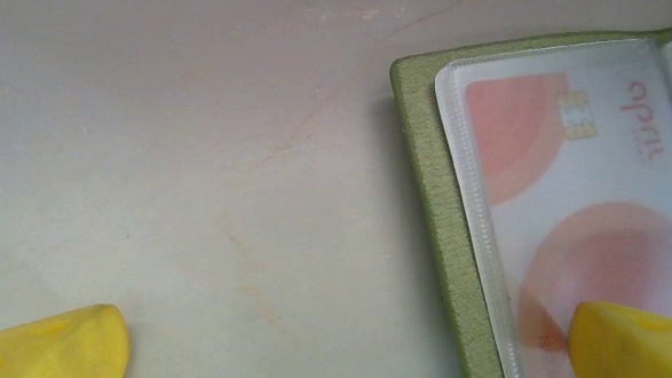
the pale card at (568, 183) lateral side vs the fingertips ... Right
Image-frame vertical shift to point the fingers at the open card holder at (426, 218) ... Up
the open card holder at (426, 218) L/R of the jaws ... Right
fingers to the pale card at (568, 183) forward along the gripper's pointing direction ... 22 mm
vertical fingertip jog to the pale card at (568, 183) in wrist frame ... 22 mm up
